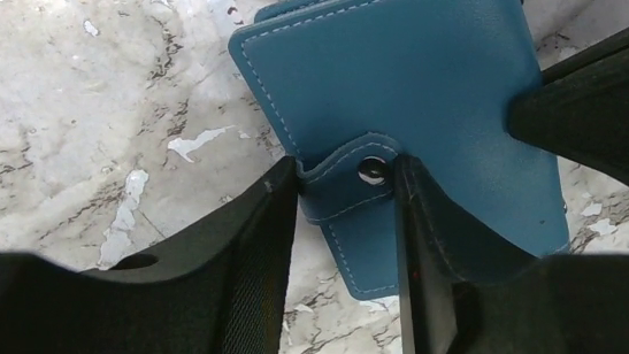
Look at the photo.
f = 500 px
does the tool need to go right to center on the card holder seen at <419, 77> Yes.
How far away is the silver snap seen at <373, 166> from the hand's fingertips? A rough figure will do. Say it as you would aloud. One centimetre.
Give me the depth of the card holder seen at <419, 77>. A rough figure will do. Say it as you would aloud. Thirteen centimetres.
